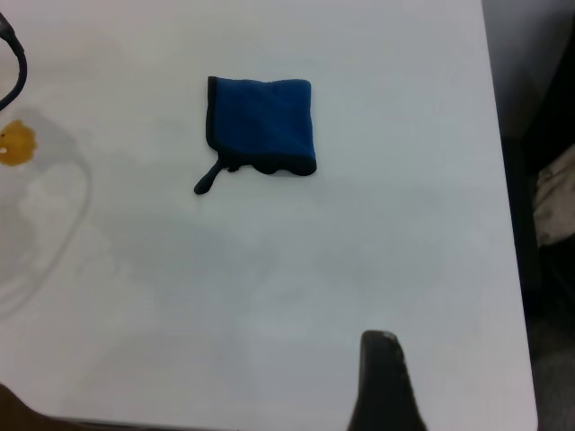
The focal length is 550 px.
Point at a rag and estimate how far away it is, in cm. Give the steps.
Location: (262, 126)
Edges: (206, 135), (312, 138)
Size in the image = sqrt((312 - 206)^2 + (138 - 135)^2) = 106 px
Actual size ≈ 11.1 cm
Distance = focal length * actual size / size in the image = 550 * 11.1 / 106 = 57.6 cm
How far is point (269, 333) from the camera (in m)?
0.486
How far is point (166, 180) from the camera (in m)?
0.549
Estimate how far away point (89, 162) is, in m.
0.555
